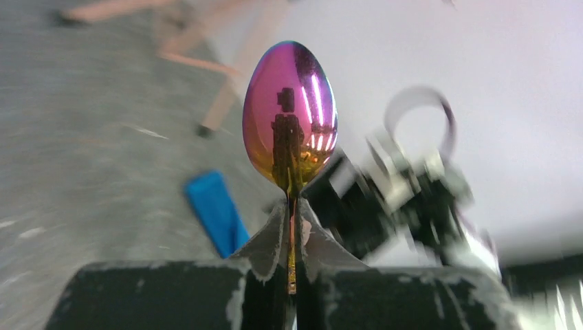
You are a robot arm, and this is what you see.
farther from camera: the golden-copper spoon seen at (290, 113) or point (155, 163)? Point (155, 163)
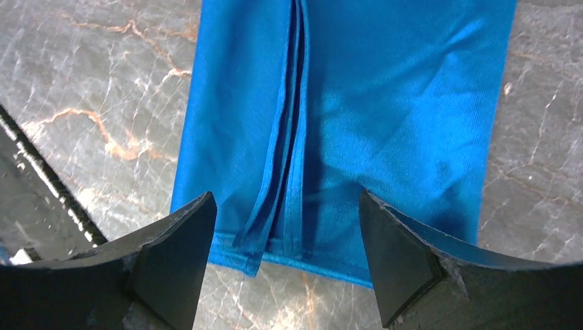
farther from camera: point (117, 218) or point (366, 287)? Point (117, 218)
